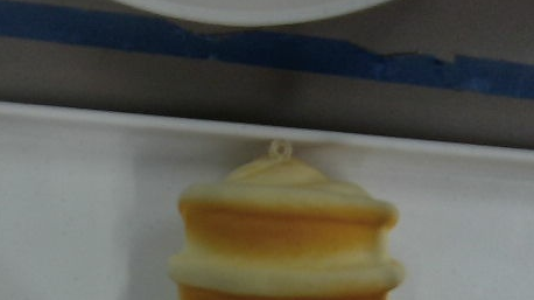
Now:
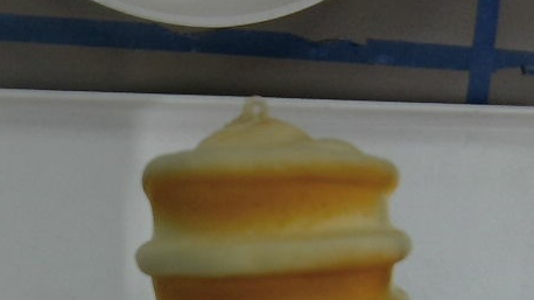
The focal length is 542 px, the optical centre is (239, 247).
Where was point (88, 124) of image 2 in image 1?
[62, 149]
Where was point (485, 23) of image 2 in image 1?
out of view
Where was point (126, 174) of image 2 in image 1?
[110, 219]
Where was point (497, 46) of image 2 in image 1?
out of view
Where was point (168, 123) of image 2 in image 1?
[171, 154]
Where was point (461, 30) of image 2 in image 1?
out of view
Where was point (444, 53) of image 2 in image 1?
out of view
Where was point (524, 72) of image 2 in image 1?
out of view
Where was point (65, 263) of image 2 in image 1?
out of view
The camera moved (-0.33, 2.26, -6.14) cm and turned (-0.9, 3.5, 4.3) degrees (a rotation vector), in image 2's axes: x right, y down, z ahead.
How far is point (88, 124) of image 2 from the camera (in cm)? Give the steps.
In image 1: (62, 149)
Lens distortion: small
Without the rotation = (62, 149) rotated by (0.9, -3.5, -4.3) degrees = (17, 153)
Shift in x = 17 − 88 = -71 px
Pixels from centre = 17 − 239 = -222 px
Depth = (focal length × move right − pixels from centre × move ahead) / shift = (542 × (-0.33) − (-222) × (-6.14)) / (-71) = (-178.86 − 1363.08) / (-71) = -1541.94 / (-71) = 21.7 cm
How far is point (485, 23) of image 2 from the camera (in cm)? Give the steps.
In image 1: out of view, so can't triangulate
Depth by eye ≈ 22.8 cm
